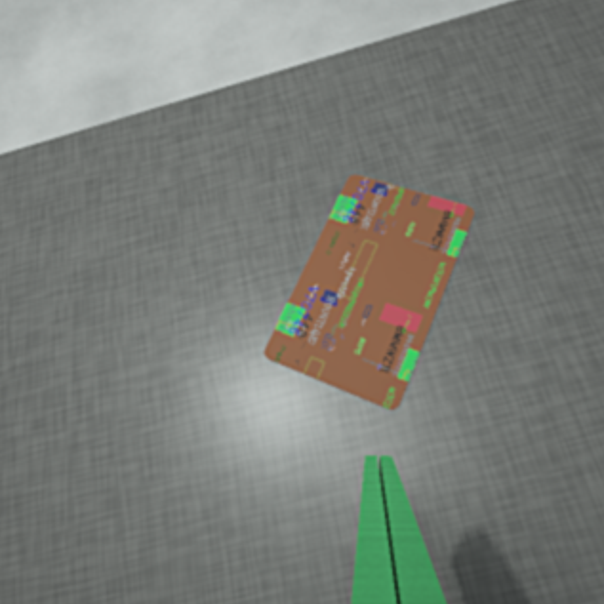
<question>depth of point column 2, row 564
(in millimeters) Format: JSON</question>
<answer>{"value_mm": 186}</answer>
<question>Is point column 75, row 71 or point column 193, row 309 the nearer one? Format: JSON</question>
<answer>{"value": "point column 193, row 309"}</answer>
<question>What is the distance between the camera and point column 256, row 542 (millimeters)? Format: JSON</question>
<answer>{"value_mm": 171}</answer>
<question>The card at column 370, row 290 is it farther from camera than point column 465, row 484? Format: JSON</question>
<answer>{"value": true}</answer>
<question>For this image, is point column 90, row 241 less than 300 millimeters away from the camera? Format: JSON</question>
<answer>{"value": true}</answer>
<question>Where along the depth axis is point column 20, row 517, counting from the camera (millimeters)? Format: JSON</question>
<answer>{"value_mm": 191}</answer>
